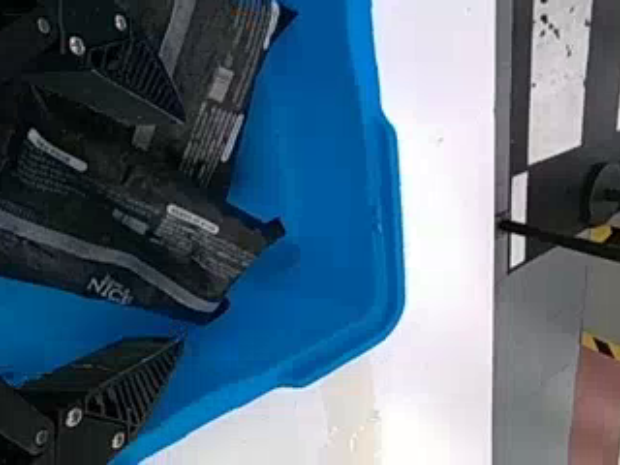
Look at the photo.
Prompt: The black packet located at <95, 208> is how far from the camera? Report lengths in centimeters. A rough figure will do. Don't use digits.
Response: Seventeen centimetres

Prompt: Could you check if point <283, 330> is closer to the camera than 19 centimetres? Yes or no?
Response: No

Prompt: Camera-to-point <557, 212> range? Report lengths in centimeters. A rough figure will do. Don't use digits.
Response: One hundred eighty-seven centimetres

